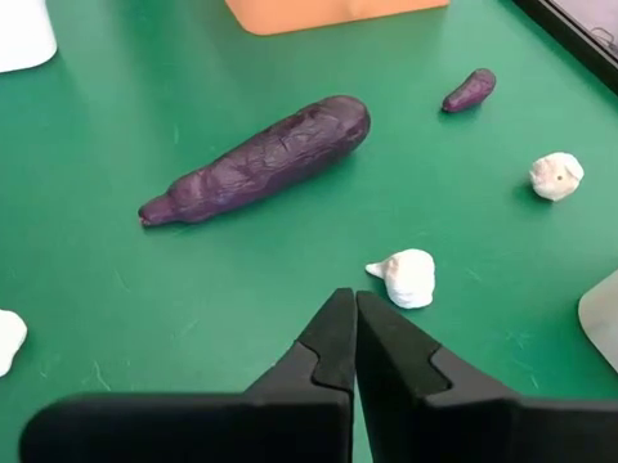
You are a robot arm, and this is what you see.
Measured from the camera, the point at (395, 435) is 6.8 centimeters away.
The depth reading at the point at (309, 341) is 7.4 centimeters.
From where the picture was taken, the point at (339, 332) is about 7.8 centimeters away.
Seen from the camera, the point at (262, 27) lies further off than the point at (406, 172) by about 5.5 centimeters.
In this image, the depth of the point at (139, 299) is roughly 22.9 centimeters.
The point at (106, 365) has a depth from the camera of 20.9 centimeters.
